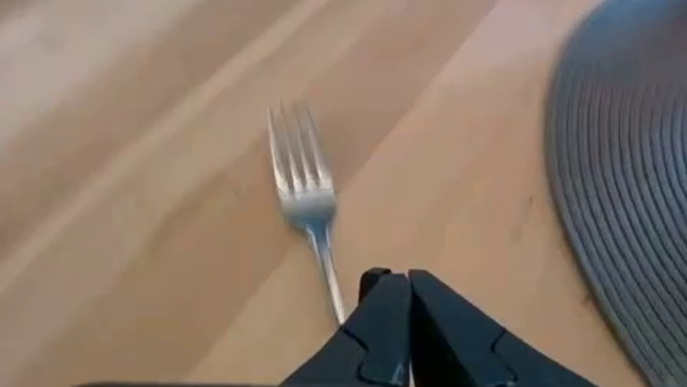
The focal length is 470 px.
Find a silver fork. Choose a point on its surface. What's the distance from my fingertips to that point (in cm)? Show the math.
Where the fingertips would meet: pixel (392, 293), depth ≈ 11.0 cm
Silver fork: pixel (304, 198), depth ≈ 22.5 cm
Forward = object depth - fingertip depth = 22.5 - 11.0 = 11.5 cm
Right of the fingertips ≈ -3.1 cm
Down from the fingertips ≈ -2.5 cm
Distance = √(forward² + right² + down²) = √(11.5² + (-3.1)² + (-2.5)²) = 12.2 cm
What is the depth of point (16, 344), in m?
0.19
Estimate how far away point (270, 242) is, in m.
0.22
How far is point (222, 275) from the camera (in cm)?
20.8
